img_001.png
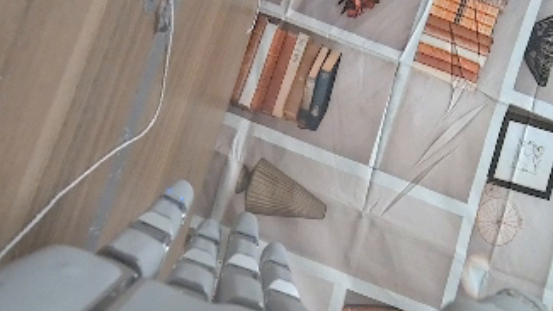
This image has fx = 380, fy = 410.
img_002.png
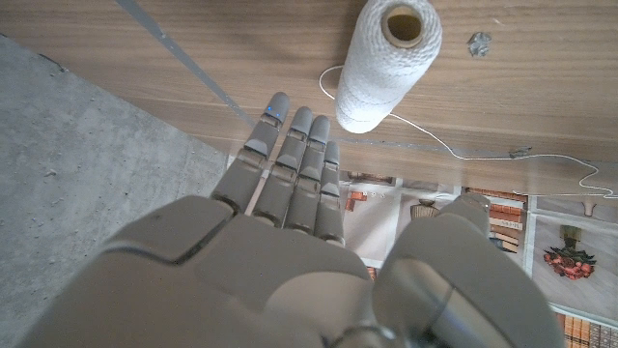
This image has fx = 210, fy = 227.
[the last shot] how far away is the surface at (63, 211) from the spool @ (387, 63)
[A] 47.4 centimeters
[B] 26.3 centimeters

[A]

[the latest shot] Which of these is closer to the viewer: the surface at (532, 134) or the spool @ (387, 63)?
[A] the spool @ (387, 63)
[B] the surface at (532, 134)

[A]

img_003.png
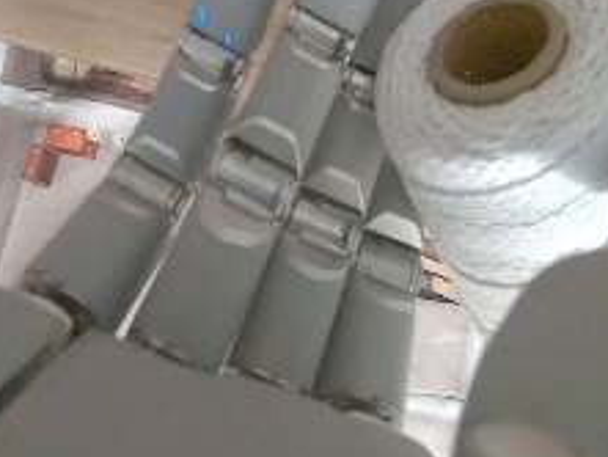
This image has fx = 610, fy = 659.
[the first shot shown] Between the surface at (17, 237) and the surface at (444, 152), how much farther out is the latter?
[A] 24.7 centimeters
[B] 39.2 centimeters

[B]

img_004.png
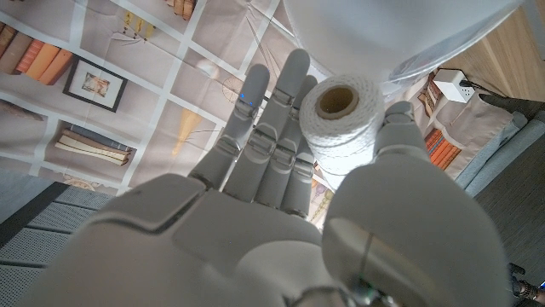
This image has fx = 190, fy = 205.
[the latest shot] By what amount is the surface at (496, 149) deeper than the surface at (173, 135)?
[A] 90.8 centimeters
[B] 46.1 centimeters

[A]

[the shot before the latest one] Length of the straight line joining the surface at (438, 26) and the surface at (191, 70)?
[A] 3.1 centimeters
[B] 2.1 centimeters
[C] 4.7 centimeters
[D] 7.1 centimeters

[C]

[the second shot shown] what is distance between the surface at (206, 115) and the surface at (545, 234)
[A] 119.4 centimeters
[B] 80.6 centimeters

[B]

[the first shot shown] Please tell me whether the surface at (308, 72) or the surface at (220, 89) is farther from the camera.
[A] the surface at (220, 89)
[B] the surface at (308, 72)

[B]

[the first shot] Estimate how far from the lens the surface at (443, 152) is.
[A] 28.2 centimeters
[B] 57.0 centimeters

[B]

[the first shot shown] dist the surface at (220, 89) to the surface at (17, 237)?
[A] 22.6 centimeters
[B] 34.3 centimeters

[B]

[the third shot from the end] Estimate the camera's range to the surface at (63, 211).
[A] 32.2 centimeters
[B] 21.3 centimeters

[A]

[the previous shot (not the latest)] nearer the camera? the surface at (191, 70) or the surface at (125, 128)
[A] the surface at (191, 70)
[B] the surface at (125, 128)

[A]

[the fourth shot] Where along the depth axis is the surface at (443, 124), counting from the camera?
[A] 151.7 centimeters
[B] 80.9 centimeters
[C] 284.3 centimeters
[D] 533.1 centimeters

[B]

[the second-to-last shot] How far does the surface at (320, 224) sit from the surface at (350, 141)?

1.7 centimeters

